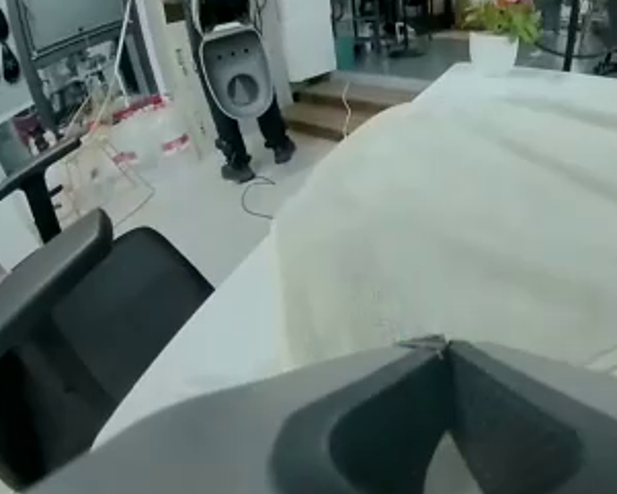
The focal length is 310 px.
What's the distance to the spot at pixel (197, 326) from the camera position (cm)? Approximately 16.3 cm.
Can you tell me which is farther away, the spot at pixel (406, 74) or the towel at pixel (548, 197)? The spot at pixel (406, 74) is the more distant one.
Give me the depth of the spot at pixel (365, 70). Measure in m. 2.504 m.
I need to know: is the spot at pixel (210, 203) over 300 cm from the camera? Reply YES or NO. NO
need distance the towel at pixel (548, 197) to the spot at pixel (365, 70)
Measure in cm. 282.2 cm
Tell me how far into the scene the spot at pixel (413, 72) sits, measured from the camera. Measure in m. Approximately 2.230 m.
